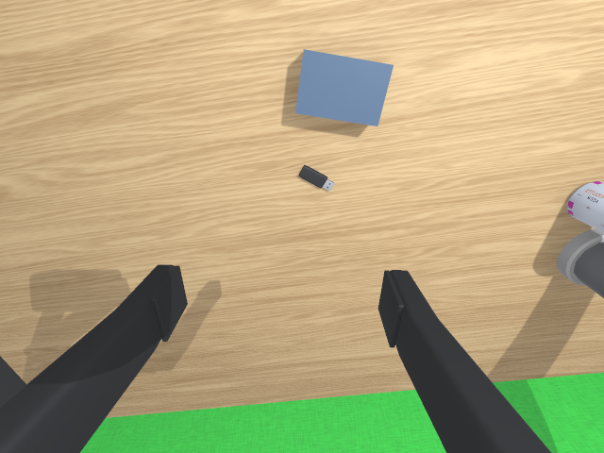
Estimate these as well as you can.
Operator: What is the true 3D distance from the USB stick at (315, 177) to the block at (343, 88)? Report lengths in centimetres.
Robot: That's roughly 11 centimetres.
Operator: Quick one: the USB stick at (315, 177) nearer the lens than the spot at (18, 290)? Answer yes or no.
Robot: Yes
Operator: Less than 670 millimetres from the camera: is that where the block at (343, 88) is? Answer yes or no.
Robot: Yes
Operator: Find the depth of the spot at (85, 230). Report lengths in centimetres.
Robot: That's 41 centimetres.
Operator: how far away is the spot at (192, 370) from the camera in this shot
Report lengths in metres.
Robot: Somewhere near 0.55 metres.
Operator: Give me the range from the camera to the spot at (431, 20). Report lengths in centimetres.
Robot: 30 centimetres.
